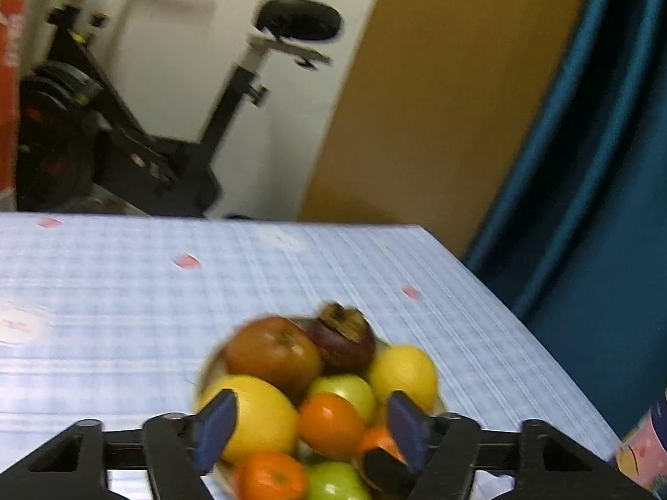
- how wide would u say the fruit @ column 330, row 425 is
[cm] A rough figure will do.
- 4 cm
- Who's farther from the camera here, the fruit @ column 330, row 425 or the small orange @ column 269, row 479?
- the fruit
- Where along the depth axis is the exercise bike @ column 80, row 139, counting from the camera? [cm] A rough figure will do.
- 89 cm
